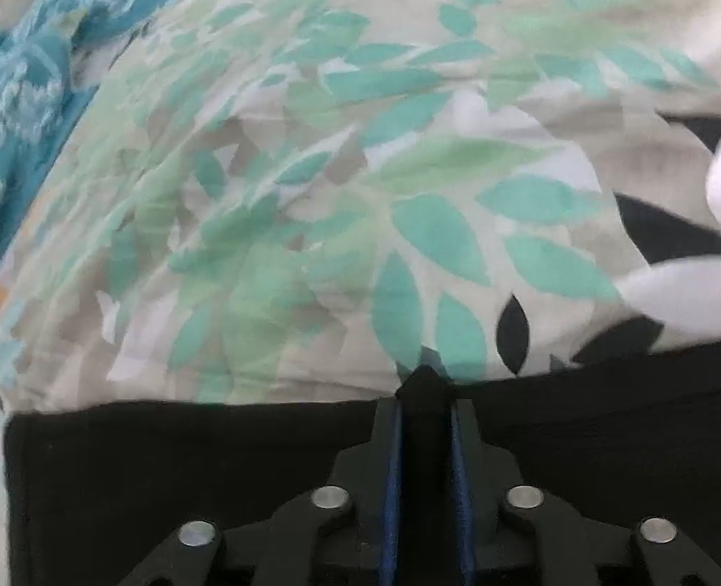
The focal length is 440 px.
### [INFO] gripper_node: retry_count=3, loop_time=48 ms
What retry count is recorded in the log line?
The recorded retry count is 3.

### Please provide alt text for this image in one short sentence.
A gripper is positioned over black fabric on a leaf-patterned cloth.

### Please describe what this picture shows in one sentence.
The picture shows a black piece of fabric lying on a cloth printed with leaves, with a dark gripper at the bottom edge and a blue textile in the upper left corner.

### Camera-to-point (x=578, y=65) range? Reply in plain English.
The distance from the camera to point (x=578, y=65) is 4.5 in.

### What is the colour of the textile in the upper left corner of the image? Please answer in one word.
Blue

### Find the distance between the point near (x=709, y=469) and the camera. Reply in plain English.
The scene depth at the point near (x=709, y=469) is 2.8 in.

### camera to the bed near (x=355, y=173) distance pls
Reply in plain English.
Measured from the camera, the bed near (x=355, y=173) is 5.1 in away.

